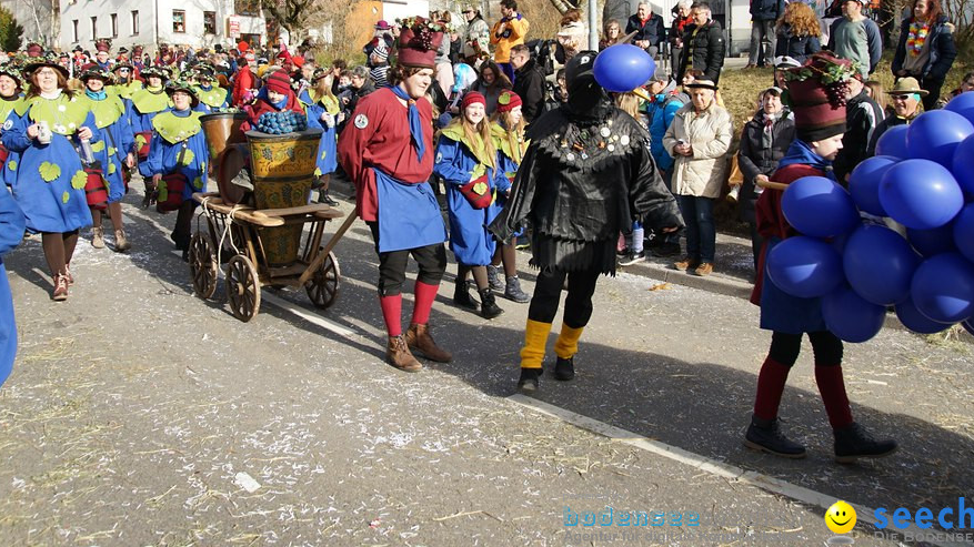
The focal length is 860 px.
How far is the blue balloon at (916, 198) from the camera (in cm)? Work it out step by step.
Endpoints: (878, 194), (963, 194)
Physical size ≈ 28.5 cm
Size in pixels = 963 - 878 = 85 px
Distance from the camera = focal length * physical size / size in pixels = 860 * 28.5 / 85 = 288.4 cm
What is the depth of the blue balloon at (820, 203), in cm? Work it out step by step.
Endpoints: (781, 209), (857, 209)
Physical size ≈ 29.7 cm
Size in pixels = 857 - 781 = 76 px
Distance from the camera = focal length * physical size / size in pixels = 860 * 29.7 / 76 = 336.1 cm
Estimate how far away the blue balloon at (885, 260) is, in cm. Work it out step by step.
Endpoints: (881, 225), (881, 306)
Physical size ≈ 29.2 cm
Size in pixels = 306 - 225 = 81 px
Distance from the camera = focal length * physical size / size in pixels = 860 * 29.2 / 81 = 310.0 cm
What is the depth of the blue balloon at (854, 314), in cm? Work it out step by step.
Endpoints: (822, 299), (879, 332)
Physical size ≈ 25.5 cm
Size in pixels = sqrt((879 - 822)^2 + (332 - 299)^2) = 66 px
Distance from the camera = focal length * physical size / size in pixels = 860 * 25.5 / 66 = 332.3 cm
